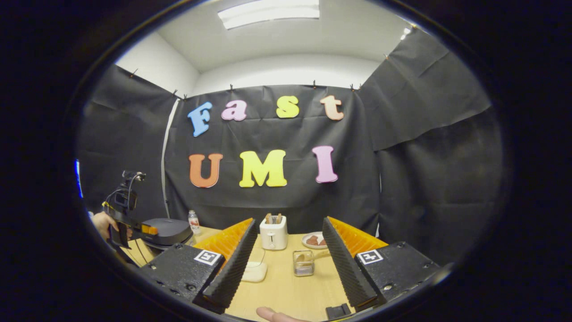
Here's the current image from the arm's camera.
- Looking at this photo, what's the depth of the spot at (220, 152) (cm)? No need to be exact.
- 104 cm
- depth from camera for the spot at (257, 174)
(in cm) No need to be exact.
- 104 cm
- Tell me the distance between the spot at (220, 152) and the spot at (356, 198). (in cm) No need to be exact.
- 112 cm
